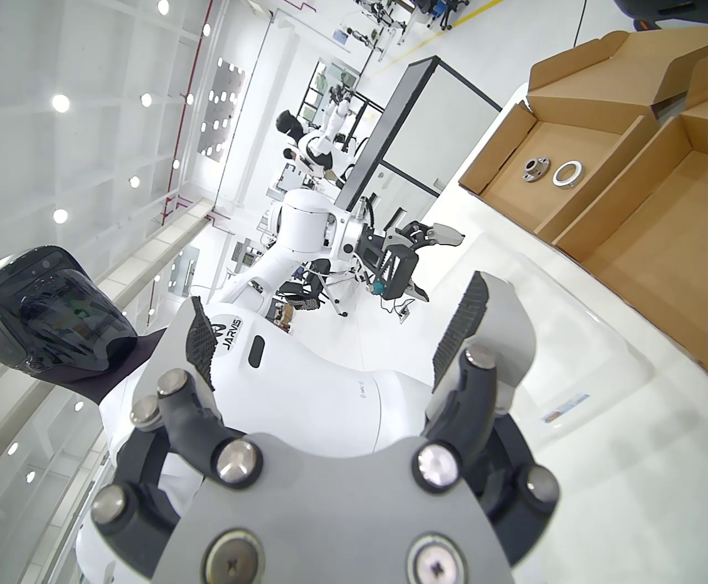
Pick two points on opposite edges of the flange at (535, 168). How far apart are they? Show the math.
True size ≈ 5.7 cm
Endpoints: (525, 179), (546, 157)
Apparent size = √((546 − 525)² + (179 − 157)²) = 30 px
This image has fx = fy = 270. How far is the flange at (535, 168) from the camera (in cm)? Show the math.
Depth = focal length × true size ÷ apparent size = 270 × 5.7 ÷ 30 = 51.3 cm
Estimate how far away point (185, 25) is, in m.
3.593
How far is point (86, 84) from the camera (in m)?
2.712
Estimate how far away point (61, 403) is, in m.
3.477
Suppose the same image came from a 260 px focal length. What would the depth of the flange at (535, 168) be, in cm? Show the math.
Depth = focal length × true size ÷ apparent size = 260 × 5.7 ÷ 30 = 49.4 cm
